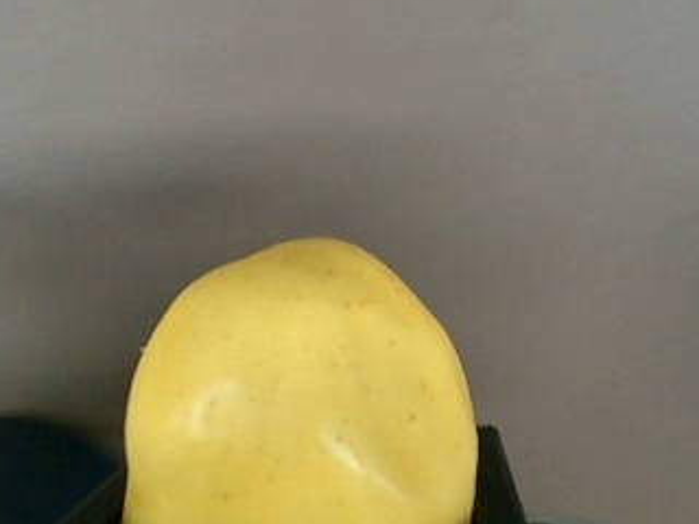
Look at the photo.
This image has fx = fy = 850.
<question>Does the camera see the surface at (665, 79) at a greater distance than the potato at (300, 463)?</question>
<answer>yes</answer>
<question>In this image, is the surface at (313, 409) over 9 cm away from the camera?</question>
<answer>yes</answer>
